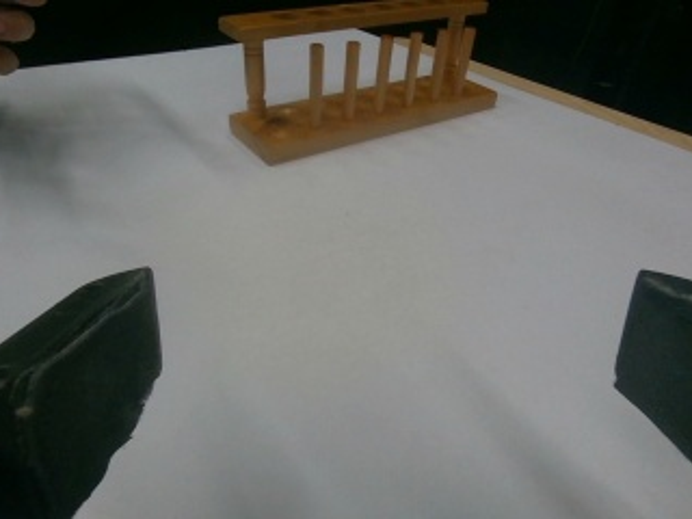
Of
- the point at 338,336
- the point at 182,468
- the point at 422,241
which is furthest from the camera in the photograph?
the point at 422,241

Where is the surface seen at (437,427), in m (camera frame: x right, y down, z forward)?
(0.034, 0.063, 0.177)

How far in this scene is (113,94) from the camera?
0.43 meters

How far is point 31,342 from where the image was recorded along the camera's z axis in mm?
61

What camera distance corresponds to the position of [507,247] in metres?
0.27

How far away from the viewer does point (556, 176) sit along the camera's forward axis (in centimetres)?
34.3

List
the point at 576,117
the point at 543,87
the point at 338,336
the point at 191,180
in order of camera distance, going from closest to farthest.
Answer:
the point at 338,336 → the point at 191,180 → the point at 576,117 → the point at 543,87

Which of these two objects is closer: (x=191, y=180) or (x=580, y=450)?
(x=580, y=450)

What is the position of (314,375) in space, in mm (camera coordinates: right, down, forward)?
(-13, 47, 193)

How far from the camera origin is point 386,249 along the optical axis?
0.862 feet

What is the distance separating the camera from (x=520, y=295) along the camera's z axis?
239 mm

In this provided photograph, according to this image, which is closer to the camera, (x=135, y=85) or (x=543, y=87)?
(x=135, y=85)

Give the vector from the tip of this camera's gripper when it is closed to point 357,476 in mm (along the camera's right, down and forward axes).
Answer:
(-3, 68, 48)

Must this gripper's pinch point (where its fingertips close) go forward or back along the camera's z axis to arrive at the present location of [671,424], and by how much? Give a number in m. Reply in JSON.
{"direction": "back", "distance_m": 0.035}

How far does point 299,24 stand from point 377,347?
0.776 feet

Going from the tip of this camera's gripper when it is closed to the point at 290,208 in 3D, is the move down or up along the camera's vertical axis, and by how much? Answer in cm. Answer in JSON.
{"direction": "up", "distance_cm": 3.8}

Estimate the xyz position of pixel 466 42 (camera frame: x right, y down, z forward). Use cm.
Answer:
(10.1, -18.3, 39.5)

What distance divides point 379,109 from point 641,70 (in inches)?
59.53

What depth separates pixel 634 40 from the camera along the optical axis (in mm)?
1443

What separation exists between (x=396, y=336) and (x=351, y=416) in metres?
0.05

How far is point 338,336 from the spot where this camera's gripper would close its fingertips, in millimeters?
103

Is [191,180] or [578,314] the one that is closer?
[578,314]

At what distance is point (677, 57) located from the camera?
1.53 meters

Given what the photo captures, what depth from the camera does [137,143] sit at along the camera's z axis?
352mm

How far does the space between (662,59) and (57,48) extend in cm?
172.4

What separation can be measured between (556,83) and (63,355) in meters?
1.78

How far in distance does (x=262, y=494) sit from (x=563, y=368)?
0.13 m
